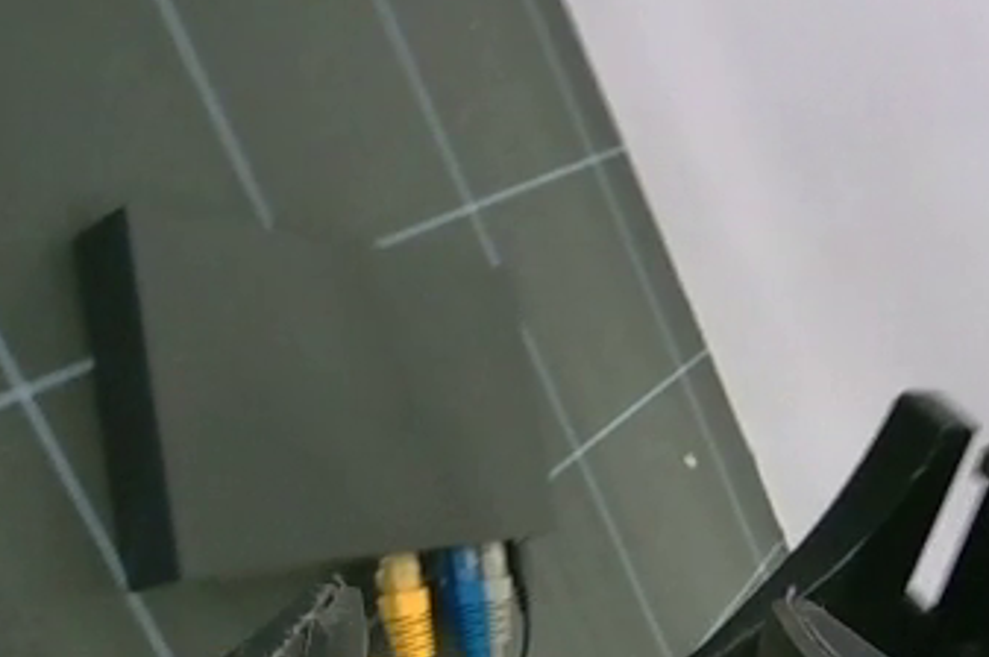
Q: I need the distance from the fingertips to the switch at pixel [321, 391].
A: Close to 0.208 m.
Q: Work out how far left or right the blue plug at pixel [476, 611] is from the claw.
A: 0.032 m to the left or so.
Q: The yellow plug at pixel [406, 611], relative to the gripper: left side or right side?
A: It's left for the yellow plug at pixel [406, 611].
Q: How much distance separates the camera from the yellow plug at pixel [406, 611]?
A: Approximately 0.361 m.
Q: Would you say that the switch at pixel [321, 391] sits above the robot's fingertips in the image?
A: Yes.
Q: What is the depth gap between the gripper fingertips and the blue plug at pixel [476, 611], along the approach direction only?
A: I'd say 0.128 m.
